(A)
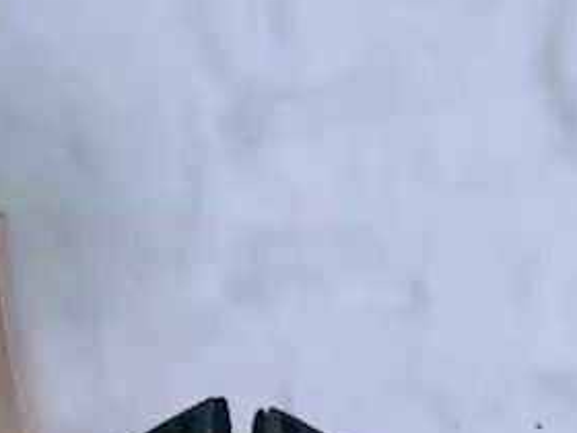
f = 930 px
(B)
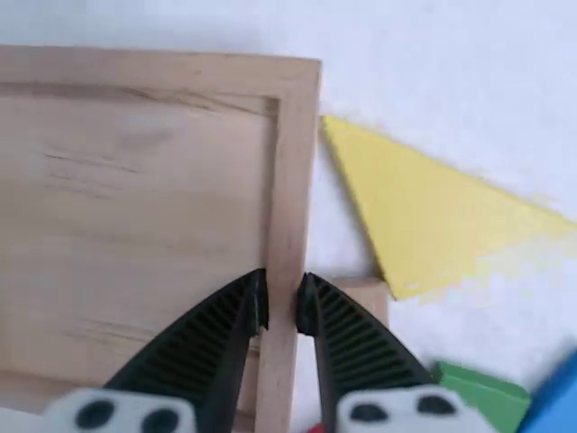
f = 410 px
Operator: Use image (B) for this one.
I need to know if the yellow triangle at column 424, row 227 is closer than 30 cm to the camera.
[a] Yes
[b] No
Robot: [a]
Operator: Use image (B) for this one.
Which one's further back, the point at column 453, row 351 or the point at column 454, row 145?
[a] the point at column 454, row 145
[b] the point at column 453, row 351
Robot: [b]
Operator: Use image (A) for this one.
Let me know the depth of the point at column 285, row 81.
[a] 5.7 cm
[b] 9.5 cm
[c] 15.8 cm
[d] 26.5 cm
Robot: [c]
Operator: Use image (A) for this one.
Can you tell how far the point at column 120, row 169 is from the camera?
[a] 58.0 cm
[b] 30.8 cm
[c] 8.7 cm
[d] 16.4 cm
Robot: [d]
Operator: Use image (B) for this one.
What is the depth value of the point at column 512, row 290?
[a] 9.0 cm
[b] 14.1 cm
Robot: [b]
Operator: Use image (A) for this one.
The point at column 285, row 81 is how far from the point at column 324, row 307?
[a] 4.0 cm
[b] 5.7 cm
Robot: [a]
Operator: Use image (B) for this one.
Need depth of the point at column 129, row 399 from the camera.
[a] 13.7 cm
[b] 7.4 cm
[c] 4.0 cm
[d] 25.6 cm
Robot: [b]
